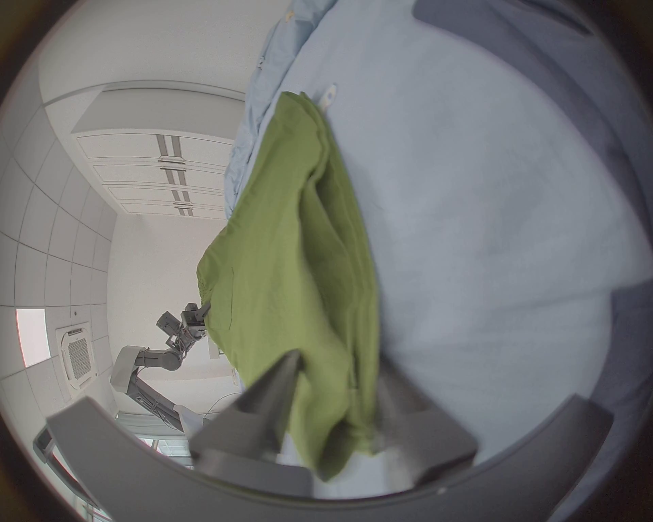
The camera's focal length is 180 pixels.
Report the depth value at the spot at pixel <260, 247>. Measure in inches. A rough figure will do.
around 9 in

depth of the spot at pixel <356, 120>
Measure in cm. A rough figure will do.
around 8 cm

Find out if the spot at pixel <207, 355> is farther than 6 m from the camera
no

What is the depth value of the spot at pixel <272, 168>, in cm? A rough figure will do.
around 21 cm

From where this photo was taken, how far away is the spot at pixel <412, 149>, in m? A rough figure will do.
around 0.06 m

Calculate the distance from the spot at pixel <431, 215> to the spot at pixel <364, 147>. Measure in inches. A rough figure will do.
around 2 in

